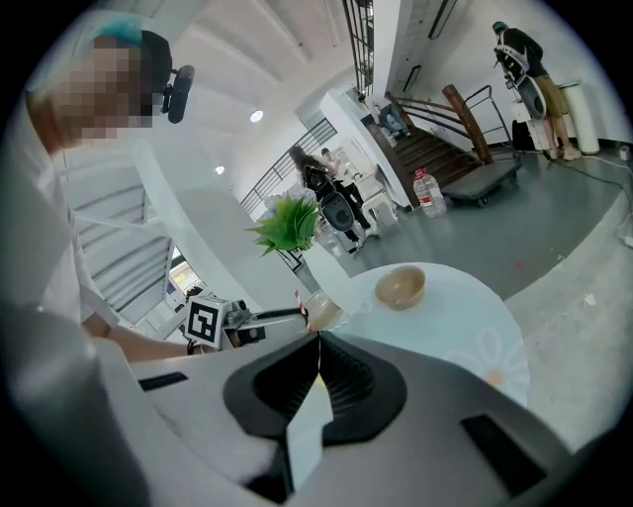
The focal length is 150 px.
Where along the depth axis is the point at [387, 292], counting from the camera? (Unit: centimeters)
33.4 cm
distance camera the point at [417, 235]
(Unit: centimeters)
137.6 cm
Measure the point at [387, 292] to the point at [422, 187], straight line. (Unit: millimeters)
1456 mm
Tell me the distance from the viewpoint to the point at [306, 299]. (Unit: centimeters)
68.4 cm
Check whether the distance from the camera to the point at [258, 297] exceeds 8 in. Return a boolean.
true
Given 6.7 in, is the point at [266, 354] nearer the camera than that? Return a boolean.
true
